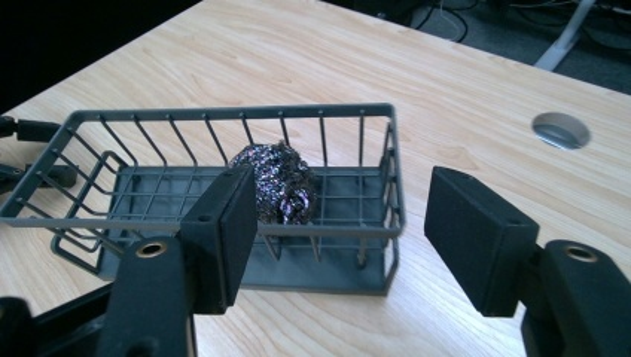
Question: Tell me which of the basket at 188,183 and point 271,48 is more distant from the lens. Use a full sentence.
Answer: Of the basket at 188,183 and point 271,48, the more remote from the camera is point 271,48.

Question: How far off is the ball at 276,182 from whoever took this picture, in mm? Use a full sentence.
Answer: The ball at 276,182 sits 199 millimetres from the camera.

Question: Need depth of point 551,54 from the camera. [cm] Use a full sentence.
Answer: Point 551,54 lies at roughly 129.9 centimetres from the camera.

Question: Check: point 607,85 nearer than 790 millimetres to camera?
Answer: No.

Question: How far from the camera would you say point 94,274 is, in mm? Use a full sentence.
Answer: From the viewpoint of this photo, point 94,274 is 252 millimetres away.

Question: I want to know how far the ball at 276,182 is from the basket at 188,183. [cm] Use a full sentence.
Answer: The distance of the ball at 276,182 from the basket at 188,183 is about 10.5 centimetres.

